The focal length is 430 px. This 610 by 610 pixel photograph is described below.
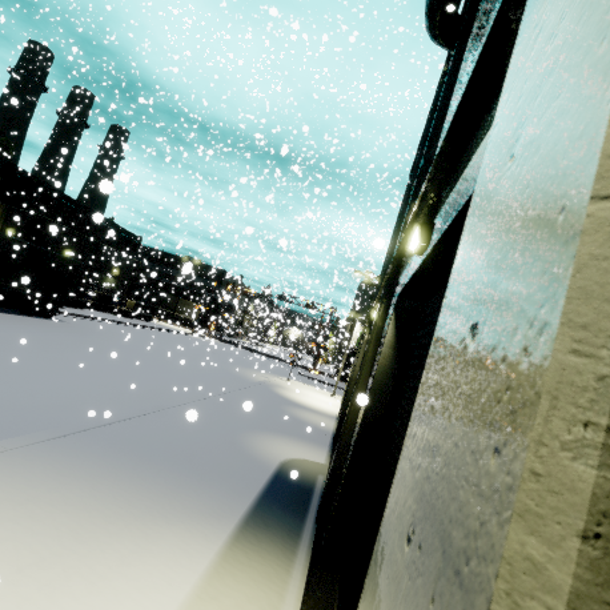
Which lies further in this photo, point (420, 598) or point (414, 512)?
point (414, 512)

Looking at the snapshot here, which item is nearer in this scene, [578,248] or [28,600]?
[578,248]

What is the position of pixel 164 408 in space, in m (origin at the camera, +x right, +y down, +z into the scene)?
(-4.21, 3.03, 12.56)

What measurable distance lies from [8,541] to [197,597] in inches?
86.1

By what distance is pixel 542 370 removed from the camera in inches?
22.8

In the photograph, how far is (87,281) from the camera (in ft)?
135

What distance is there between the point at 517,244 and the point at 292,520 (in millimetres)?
8169

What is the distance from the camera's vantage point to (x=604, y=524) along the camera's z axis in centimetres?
49

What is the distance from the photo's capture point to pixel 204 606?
15.7 feet

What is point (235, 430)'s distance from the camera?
12898 mm

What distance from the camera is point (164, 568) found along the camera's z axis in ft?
17.1

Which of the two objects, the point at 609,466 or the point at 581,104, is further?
the point at 581,104

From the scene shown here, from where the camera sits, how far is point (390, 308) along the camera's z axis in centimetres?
826

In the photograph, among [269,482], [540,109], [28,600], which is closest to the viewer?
[540,109]

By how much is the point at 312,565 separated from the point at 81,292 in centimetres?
3672

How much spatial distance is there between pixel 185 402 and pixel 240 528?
786 cm

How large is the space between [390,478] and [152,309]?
66.2 meters

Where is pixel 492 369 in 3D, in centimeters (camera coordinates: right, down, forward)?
(33, 11, 78)

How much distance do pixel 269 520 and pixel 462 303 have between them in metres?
7.51

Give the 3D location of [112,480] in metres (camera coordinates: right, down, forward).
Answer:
(-3.19, 2.86, 6.97)

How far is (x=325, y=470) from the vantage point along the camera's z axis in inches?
471

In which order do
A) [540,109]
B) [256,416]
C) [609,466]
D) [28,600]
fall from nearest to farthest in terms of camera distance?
[609,466], [540,109], [28,600], [256,416]

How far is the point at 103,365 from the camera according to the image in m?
17.2
